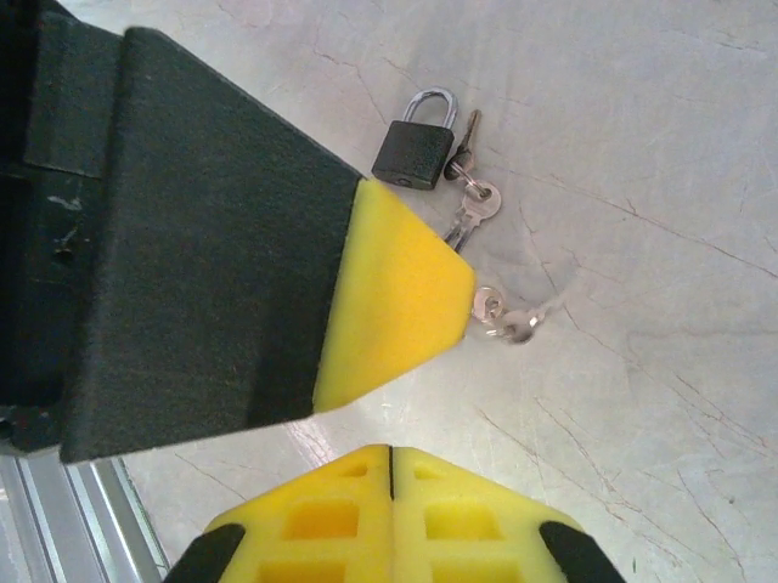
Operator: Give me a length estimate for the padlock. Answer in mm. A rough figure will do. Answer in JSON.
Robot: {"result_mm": 52}
